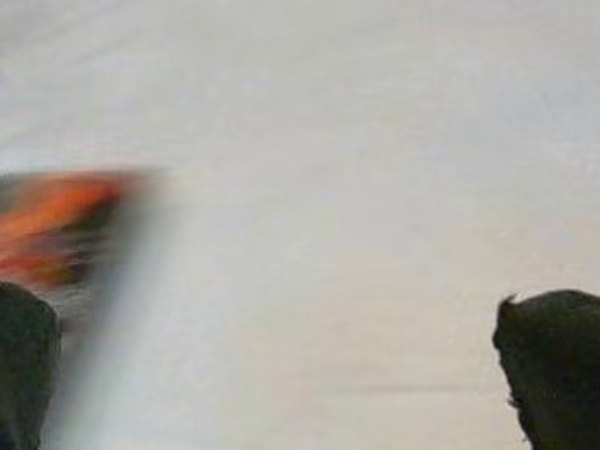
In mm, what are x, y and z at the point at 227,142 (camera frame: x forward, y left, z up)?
(281, 30, 33)

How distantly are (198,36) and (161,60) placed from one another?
0.081ft

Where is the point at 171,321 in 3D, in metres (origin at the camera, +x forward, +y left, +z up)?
(0.217, 0.042, -0.031)

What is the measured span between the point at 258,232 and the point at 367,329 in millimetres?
57

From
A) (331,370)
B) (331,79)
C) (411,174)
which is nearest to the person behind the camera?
(331,370)

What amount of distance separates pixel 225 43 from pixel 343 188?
0.13m

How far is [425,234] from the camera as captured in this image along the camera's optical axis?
0.23 metres

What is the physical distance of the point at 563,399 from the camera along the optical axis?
8.9 cm

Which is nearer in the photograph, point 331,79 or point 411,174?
point 411,174

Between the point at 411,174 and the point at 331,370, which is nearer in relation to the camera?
the point at 331,370

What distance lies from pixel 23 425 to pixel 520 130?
21.7cm

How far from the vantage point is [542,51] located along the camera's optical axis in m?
0.29

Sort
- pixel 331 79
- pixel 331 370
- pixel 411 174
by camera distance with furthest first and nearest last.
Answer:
pixel 331 79 > pixel 411 174 > pixel 331 370

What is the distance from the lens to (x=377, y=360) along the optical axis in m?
0.20

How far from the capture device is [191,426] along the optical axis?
18.9cm

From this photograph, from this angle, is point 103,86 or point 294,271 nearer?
point 294,271

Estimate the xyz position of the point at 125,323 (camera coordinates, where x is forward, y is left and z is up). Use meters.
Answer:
(0.218, 0.057, -0.032)

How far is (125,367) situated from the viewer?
0.675ft

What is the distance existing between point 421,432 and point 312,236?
0.263 feet

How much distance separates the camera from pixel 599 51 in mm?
282

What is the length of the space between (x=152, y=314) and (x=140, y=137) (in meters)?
0.10

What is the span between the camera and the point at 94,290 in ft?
0.75

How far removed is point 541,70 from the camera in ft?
0.92
